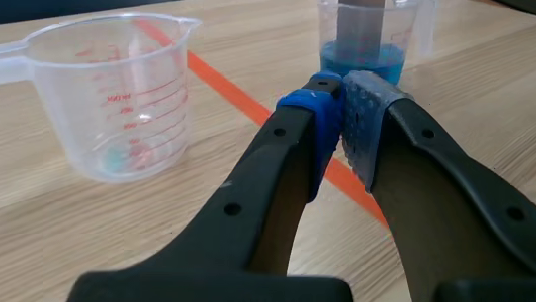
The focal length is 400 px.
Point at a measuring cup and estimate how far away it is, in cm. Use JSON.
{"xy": [110, 95], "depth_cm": 20.4}
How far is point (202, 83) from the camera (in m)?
0.37
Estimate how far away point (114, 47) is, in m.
0.27
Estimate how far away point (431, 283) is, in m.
0.09
